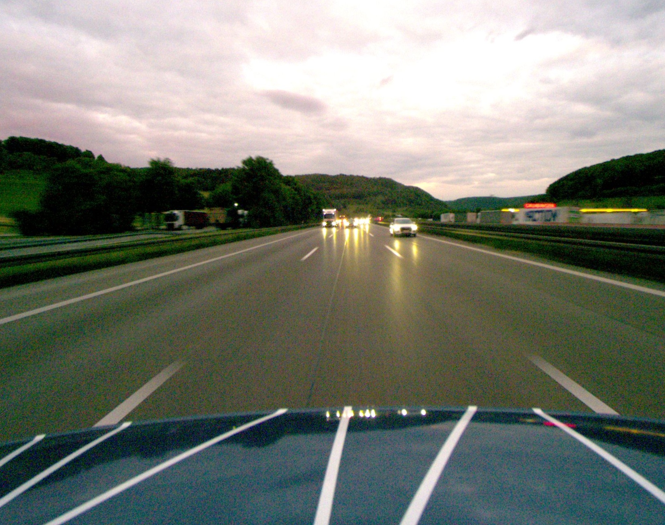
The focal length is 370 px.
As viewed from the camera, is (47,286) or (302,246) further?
(302,246)

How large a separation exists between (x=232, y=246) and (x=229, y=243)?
3.76 meters

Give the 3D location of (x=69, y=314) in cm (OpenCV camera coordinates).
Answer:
(-499, 96, 741)

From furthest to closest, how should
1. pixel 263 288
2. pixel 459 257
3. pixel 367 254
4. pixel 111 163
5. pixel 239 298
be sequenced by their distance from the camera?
1. pixel 111 163
2. pixel 367 254
3. pixel 459 257
4. pixel 263 288
5. pixel 239 298

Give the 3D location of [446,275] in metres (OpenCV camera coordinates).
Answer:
(3.19, 0.33, 10.19)

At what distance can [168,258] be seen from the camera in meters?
18.0

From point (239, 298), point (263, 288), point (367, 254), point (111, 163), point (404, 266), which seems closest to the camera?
point (239, 298)

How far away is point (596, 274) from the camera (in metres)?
9.68

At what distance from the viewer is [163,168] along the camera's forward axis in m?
74.6

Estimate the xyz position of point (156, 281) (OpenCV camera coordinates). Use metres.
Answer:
(-5.09, 0.50, 11.10)

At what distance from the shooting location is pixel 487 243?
19.8m

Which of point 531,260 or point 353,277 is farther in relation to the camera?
point 531,260

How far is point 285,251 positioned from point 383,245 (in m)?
5.74

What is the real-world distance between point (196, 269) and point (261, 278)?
3914 millimetres

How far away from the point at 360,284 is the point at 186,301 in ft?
13.0

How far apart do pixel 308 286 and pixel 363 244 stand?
14060mm

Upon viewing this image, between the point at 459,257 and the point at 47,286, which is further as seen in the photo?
the point at 459,257

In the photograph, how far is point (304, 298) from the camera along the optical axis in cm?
798

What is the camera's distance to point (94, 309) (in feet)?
25.7

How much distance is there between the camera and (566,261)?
12485 mm

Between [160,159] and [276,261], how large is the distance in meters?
72.1

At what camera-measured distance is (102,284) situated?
35.9 ft

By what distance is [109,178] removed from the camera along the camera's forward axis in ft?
201
